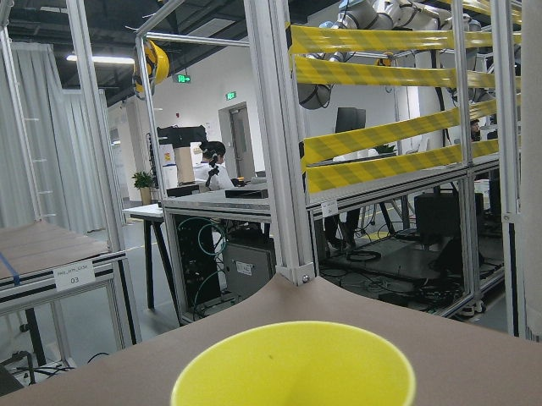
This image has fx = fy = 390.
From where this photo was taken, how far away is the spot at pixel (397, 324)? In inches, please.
13.4 in.

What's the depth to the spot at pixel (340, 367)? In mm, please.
193 mm.

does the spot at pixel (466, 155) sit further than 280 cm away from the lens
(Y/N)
N.

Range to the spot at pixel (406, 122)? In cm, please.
171.5 cm.

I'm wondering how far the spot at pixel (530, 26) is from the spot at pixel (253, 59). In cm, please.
59.7 cm.

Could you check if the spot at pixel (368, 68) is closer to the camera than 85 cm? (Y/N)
N.

